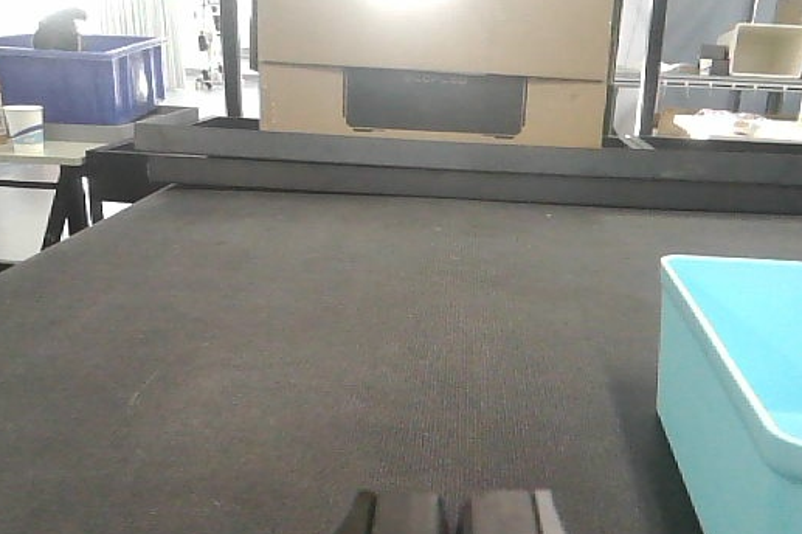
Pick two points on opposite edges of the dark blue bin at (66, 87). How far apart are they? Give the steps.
Actual size ≈ 13.7 cm
Opposite edges: (66, 50), (66, 124)
Size in pixels = 124 - 50 = 74 px
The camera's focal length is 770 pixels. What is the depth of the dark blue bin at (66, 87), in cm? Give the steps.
Depth = focal length · actual size / size in pixels = 770 · 13.7 / 74 = 142.6 cm
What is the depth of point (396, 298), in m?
0.658
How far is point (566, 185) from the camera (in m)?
1.010
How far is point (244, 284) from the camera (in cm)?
67.4
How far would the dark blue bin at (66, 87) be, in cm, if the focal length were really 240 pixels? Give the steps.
Depth = focal length · actual size / size in pixels = 240 · 13.7 / 74 = 44.4 cm
